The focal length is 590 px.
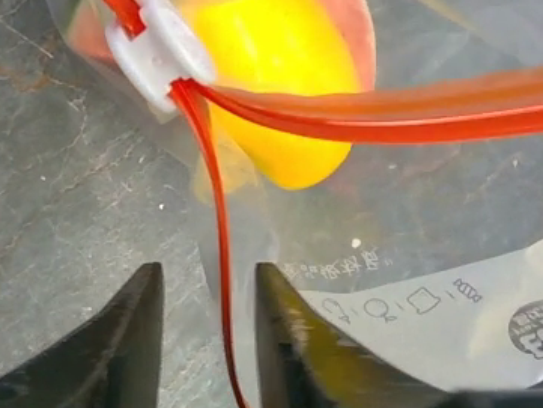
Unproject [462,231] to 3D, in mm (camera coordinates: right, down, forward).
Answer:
(135, 19, 433)

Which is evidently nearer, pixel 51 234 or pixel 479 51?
pixel 51 234

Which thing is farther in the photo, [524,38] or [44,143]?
[524,38]

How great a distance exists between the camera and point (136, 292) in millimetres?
118

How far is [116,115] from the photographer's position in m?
0.28

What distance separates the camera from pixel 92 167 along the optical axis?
0.926 feet

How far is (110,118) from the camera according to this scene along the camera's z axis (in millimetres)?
284

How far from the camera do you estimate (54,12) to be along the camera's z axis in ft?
0.86

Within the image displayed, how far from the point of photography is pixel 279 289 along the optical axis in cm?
12.2

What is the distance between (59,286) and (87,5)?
13.6cm

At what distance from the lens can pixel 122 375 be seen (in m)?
0.08

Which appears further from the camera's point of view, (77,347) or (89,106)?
(89,106)

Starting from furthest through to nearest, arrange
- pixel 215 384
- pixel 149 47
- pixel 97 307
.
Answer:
pixel 215 384 > pixel 97 307 > pixel 149 47

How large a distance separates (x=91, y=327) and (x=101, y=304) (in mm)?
205

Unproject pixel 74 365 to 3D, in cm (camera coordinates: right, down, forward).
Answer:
(-2.9, 2.3, 8.3)

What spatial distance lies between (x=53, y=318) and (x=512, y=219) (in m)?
0.34

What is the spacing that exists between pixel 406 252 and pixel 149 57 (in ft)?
0.93

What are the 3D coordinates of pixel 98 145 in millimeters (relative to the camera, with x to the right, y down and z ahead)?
(-85, -29, 283)

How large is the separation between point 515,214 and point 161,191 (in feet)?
0.95

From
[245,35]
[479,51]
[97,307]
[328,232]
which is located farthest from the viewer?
[479,51]

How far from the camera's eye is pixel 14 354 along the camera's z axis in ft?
0.90

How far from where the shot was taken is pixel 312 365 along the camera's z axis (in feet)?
0.28

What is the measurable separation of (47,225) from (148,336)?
0.610 ft
